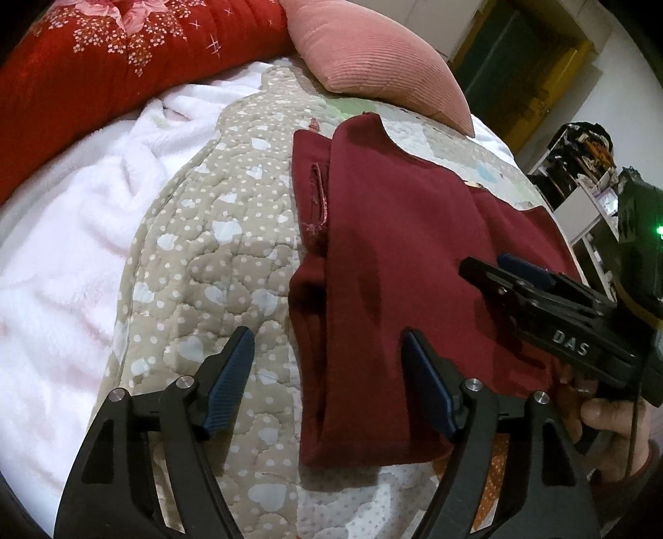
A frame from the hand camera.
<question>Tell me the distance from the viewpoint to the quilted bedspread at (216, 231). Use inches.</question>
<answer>The range from the camera to the quilted bedspread at (216, 231) is 5.2 inches.</answer>
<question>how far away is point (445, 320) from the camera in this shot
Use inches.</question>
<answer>In camera coordinates, point (445, 320) has a depth of 5.0 inches.</answer>
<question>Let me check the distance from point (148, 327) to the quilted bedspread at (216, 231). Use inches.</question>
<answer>The quilted bedspread at (216, 231) lies at a distance from point (148, 327) of about 2.5 inches.</answer>
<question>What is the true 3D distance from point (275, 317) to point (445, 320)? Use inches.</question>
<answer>Measured point to point, point (275, 317) and point (445, 320) are 3.5 inches apart.</answer>
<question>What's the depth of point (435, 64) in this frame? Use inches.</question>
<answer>Point (435, 64) appears at a camera distance of 12.1 inches.</answer>
